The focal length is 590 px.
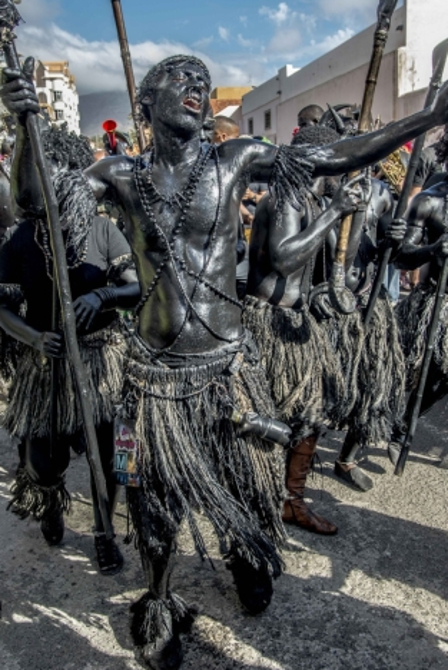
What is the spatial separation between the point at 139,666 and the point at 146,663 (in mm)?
37

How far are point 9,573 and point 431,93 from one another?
3.13 m

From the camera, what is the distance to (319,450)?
437cm

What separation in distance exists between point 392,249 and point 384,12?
1282 millimetres

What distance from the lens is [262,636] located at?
250 centimetres

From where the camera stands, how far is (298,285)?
10.2ft

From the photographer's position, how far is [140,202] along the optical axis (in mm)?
2179

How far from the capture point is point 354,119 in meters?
4.93

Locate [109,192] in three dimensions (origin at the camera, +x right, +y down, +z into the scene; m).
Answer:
(-0.44, -0.54, 2.25)

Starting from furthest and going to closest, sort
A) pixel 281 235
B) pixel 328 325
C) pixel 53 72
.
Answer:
pixel 53 72, pixel 328 325, pixel 281 235

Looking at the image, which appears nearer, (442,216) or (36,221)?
(36,221)

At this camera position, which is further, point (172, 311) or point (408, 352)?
point (408, 352)

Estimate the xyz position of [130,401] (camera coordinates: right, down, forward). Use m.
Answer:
(-0.36, 0.26, 2.32)

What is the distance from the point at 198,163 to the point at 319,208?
132 cm

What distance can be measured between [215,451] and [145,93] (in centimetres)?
139

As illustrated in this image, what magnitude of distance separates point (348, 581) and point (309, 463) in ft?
2.35

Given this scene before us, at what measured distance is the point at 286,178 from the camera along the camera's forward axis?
2174 millimetres

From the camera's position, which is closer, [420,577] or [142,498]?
[142,498]

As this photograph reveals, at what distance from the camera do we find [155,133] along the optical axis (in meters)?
2.23

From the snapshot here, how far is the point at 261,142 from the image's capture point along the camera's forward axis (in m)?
2.30

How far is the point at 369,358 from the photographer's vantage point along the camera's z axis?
138 inches

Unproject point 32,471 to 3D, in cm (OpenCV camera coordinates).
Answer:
(-96, 68, 300)

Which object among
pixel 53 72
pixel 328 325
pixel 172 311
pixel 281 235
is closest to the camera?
pixel 172 311
